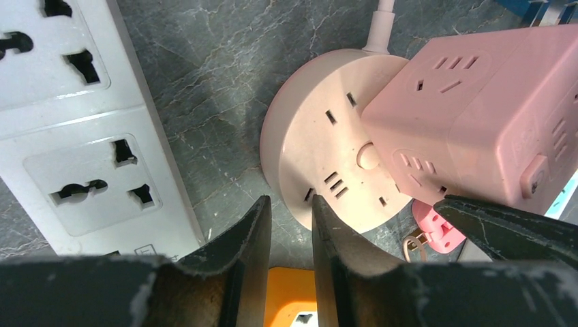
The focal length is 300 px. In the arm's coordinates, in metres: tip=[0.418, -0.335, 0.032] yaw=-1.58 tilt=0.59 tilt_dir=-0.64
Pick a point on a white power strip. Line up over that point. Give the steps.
White power strip: pixel (89, 172)
Spot straight below the gripper: (289, 201)
Offset right in the picture ≈ -0.078 m
Offset up in the picture ≈ 0.033 m
Picture right, in the arm's axes = (cos(yaw), sin(yaw)) = (cos(-1.58), sin(-1.58)) = (-0.009, -1.000)
Picture up, in the arm's axes = (-sin(yaw), cos(yaw)) = (1.000, -0.009)
Move = offset right · picture right + offset up · picture up = -0.078 · (-0.009, -1.000) + 0.033 · (1.000, -0.009) = (0.034, 0.078) m
Goal = tip + move = (0.418, -0.335) + (0.034, 0.078) = (0.452, -0.257) m
Distance to move = √(0.034² + 0.078²) = 0.085 m
Lined up already (within 0.02 m)? 0.085 ≥ 0.02, so no
